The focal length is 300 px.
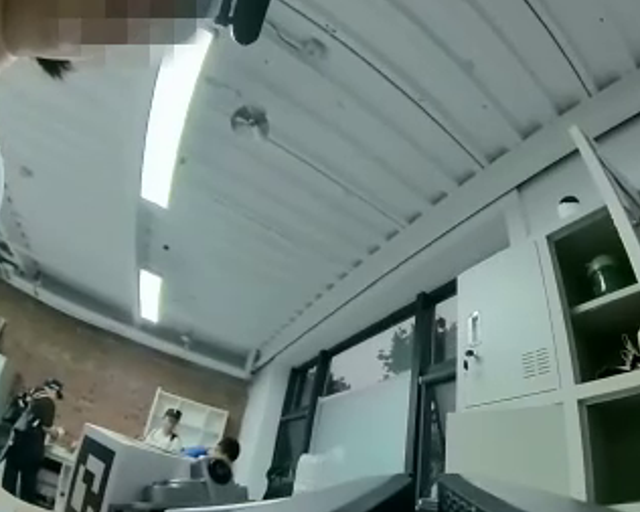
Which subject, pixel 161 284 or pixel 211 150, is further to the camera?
pixel 161 284

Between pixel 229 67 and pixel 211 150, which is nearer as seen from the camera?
pixel 229 67

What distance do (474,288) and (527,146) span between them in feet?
3.888

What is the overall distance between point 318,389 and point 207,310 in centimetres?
164.6

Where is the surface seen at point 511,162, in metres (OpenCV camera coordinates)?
(1.036, -0.587, 1.526)

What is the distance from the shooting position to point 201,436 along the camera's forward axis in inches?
149.71

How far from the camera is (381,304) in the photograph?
253.0 cm

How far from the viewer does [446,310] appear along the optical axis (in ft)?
6.674

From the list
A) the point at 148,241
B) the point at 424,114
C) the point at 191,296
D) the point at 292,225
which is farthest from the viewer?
the point at 191,296

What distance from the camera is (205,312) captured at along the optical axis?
3827 mm

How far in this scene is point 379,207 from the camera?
2143 mm

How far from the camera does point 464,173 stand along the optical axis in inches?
69.29

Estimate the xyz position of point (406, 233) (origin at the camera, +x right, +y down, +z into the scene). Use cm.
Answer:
(61.3, -17.6, 220.9)

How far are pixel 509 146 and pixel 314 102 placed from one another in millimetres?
1113

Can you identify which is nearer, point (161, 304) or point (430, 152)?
point (430, 152)

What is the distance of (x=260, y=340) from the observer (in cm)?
419.8

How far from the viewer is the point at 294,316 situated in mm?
3544

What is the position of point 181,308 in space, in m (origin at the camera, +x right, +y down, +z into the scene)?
(-1.739, 0.589, 3.878)

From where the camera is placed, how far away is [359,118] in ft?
5.639

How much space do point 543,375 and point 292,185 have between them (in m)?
1.963

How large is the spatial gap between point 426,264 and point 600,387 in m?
1.719

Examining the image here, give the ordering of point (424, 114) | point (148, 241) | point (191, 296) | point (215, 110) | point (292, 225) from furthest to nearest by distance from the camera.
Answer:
point (191, 296), point (148, 241), point (292, 225), point (215, 110), point (424, 114)

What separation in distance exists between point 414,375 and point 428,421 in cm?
34.4
